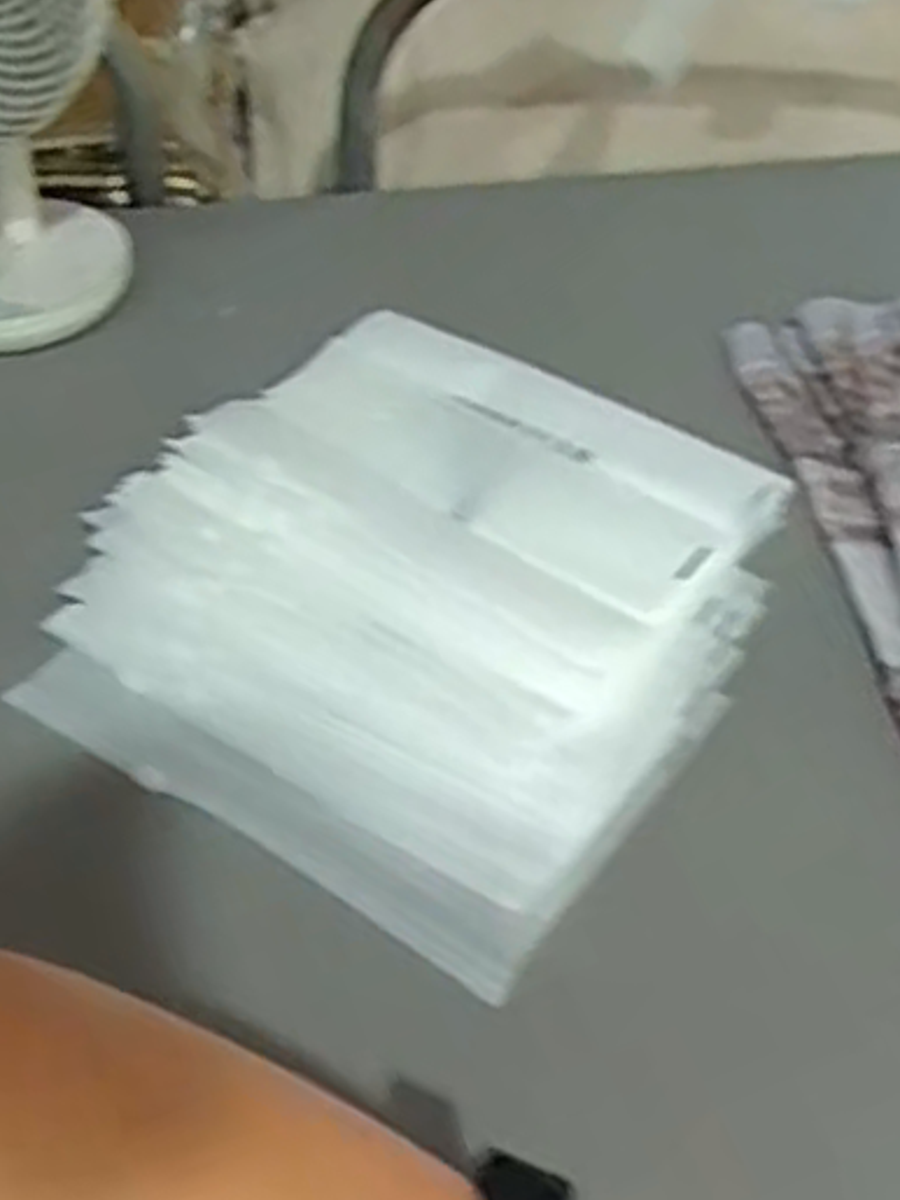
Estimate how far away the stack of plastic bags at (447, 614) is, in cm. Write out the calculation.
Endpoints: (167, 440), (684, 768)
Real size ~ 25.3 cm
Size in pixels = sqrt((684 - 167)**2 + (768 - 440)**2) = 612 px
Focal length ~ 1460 px
Distance = focal length * real size / size in pixels = 1460 * 25.3 / 612 = 60.4 cm
